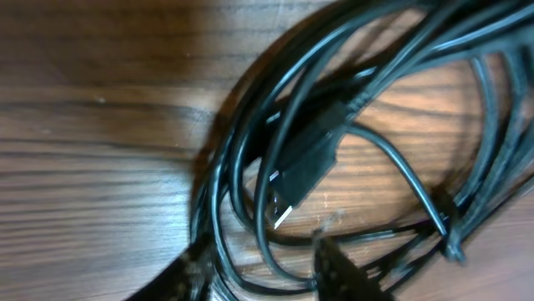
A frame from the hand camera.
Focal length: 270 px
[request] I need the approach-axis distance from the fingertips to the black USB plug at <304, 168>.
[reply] Roughly 0.7 inches ahead of the tips.
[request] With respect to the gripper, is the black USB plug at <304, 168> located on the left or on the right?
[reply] Going by the photo, right.
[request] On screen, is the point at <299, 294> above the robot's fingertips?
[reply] No.
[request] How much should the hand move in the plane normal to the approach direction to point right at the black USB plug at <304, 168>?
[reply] Move 0.6 inches right and 0.9 inches up.
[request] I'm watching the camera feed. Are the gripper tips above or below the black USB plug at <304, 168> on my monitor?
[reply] In the image, the gripper tips are below the black USB plug at <304, 168>.
